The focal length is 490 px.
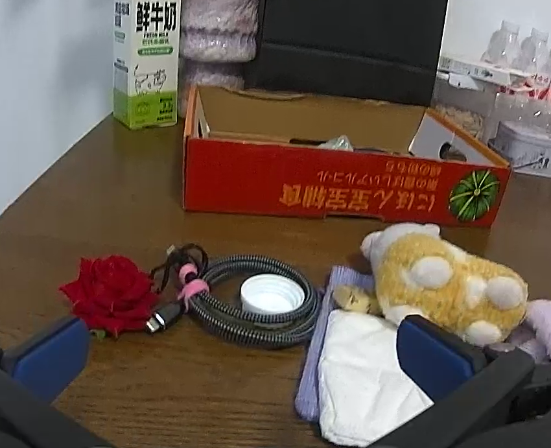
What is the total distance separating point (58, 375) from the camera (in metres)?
0.112

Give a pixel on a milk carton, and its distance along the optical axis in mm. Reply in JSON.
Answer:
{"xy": [146, 50], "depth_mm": 587}

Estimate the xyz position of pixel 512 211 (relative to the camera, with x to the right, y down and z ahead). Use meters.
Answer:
(0.289, -0.013, 0.541)

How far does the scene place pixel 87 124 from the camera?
2.622 ft

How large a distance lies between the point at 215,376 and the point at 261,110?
429 mm

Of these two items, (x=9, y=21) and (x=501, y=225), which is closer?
(x=501, y=225)

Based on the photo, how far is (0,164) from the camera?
0.832 metres

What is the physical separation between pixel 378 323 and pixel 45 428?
0.834 feet

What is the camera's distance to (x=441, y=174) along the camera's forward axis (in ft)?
1.455

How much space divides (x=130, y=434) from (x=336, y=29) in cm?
57.3

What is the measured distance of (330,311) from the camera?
1.027 feet

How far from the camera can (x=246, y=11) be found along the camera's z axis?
615 millimetres

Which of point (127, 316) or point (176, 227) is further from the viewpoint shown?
point (176, 227)

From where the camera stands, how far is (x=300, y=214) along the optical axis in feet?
1.467

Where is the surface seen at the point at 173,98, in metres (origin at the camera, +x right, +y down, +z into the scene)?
(-0.140, -0.173, 0.643)

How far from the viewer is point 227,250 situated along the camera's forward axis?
1.261 feet

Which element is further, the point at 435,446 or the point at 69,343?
the point at 69,343

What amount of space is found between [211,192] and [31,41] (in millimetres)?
557
